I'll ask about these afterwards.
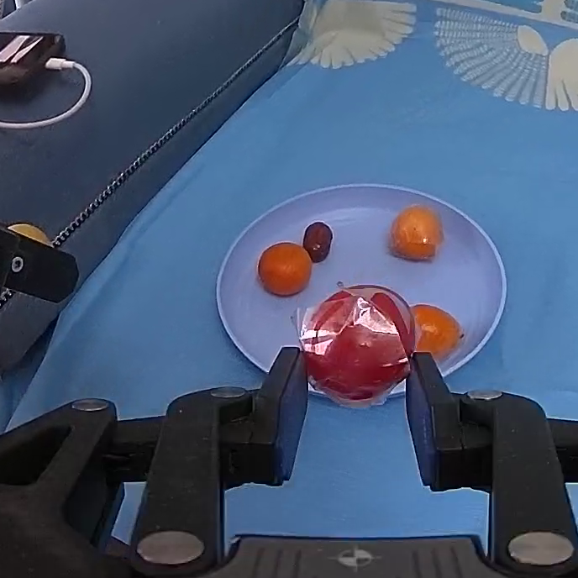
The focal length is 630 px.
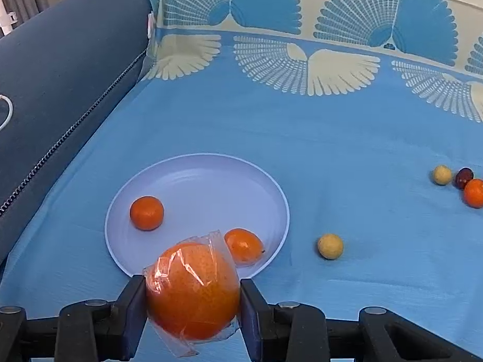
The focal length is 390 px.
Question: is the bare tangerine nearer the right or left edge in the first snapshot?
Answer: right

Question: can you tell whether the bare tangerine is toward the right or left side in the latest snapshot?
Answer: left

